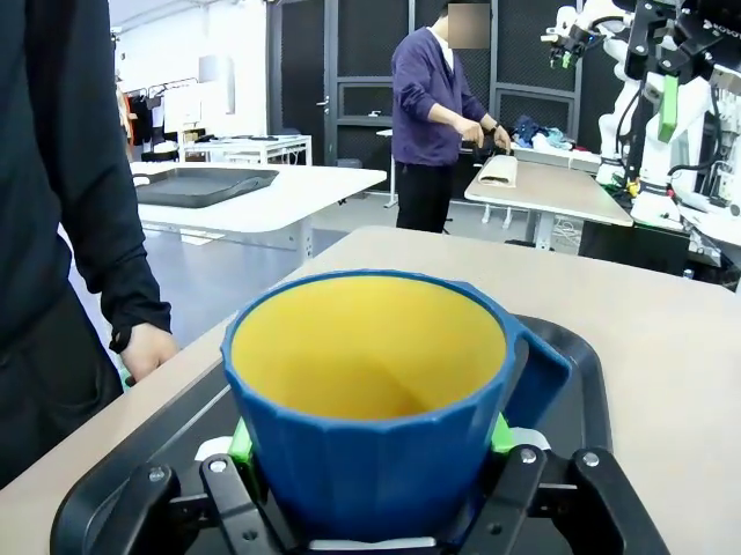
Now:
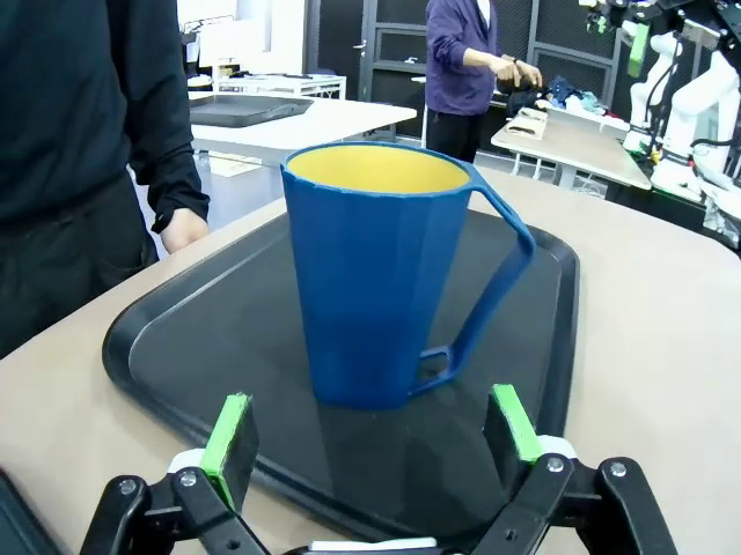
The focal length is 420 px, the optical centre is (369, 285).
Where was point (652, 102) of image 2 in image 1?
[621, 132]
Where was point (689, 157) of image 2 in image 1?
[667, 186]
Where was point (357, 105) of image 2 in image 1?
[324, 171]
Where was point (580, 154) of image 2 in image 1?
[556, 197]
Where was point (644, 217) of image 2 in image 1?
[643, 274]
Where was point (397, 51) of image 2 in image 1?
[361, 105]
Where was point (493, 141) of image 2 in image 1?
[467, 195]
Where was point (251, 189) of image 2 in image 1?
[223, 257]
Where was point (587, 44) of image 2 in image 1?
[548, 79]
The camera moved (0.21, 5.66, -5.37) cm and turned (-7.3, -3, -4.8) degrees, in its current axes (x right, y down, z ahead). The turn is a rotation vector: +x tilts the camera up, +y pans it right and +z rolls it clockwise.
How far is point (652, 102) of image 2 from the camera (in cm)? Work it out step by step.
Same point in image 1: (621, 132)
Lens distortion: too large to triangulate
Depth: about 171.5 cm
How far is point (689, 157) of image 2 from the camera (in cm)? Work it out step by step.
Same point in image 1: (667, 186)
Lens distortion: too large to triangulate
Depth: about 119.6 cm
